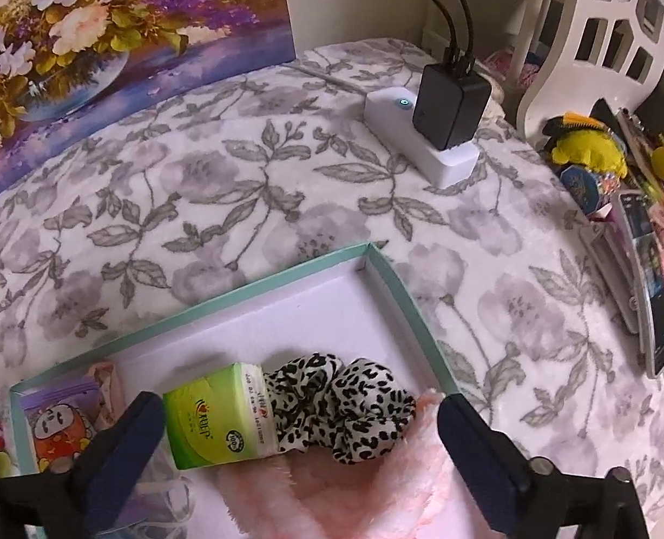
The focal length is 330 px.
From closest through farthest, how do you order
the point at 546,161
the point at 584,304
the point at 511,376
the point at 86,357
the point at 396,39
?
the point at 86,357 < the point at 511,376 < the point at 584,304 < the point at 546,161 < the point at 396,39

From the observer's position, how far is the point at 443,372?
0.174 metres

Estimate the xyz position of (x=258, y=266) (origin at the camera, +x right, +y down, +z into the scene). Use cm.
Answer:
(-5.2, -0.2, 23.5)

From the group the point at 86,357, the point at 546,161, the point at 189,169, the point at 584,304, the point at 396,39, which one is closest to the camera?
the point at 86,357

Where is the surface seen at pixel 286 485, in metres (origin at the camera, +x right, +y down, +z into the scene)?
(-0.018, 0.094, 0.122)

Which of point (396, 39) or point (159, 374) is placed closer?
point (159, 374)

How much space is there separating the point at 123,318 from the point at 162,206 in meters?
0.105

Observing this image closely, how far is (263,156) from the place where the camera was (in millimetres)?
287

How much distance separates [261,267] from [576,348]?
0.254 metres

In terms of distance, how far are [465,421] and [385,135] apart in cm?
27.2

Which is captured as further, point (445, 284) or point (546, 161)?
point (546, 161)

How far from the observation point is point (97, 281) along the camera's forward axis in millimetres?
227

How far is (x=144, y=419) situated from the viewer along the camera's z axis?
8.3 centimetres

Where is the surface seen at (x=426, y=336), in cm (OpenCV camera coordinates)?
(5.5, 3.7, 18.3)

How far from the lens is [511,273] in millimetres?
236

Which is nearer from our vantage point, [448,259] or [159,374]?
[159,374]

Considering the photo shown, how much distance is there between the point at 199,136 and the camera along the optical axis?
300 mm

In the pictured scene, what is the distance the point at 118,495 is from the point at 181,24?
43.3 centimetres

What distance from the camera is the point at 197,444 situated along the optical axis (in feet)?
0.470

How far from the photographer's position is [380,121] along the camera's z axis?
0.966 ft

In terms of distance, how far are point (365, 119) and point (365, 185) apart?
0.295ft

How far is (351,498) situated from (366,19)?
578mm

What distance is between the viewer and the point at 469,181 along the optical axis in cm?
28.1
